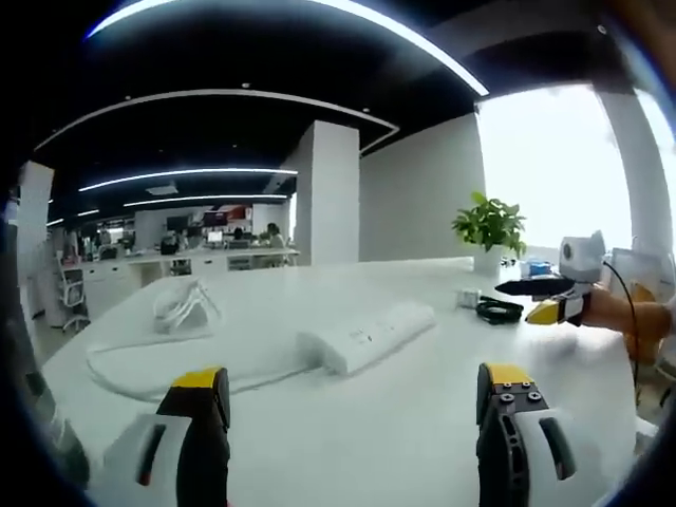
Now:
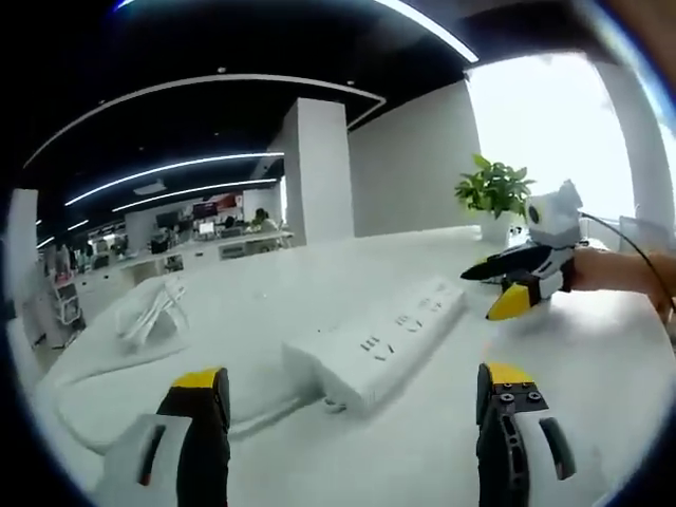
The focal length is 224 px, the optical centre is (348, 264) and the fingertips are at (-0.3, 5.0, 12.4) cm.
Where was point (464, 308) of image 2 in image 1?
[430, 325]
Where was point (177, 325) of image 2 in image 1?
[209, 316]
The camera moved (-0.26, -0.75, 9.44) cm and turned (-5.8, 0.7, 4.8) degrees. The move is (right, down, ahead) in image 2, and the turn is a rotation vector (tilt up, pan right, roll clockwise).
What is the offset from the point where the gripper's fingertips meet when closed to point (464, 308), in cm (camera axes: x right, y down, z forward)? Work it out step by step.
Same point in image 1: (430, 325)
Lens distortion: too large to triangulate
Depth ≈ 24.8 cm
Right of the camera ≈ 14.4 cm
Down from the camera ≈ 5.6 cm
Offset = (right, down, depth) − fingertips = (14.4, 5.6, 24.8) − (-0.3, 5.0, 12.4) = (14.7, 0.6, 12.4) cm
Between the fingers? no
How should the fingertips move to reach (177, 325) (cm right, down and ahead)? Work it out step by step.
Same point in image 1: (209, 316)
Lens distortion: too large to triangulate
Depth ≈ 22.4 cm
Right of the camera ≈ -22.6 cm
Down from the camera ≈ 8.2 cm
Offset = (right, down, depth) − fingertips = (-22.6, 8.2, 22.4) − (-0.3, 5.0, 12.4) = (-22.3, 3.2, 10.0) cm
Between the fingers? no
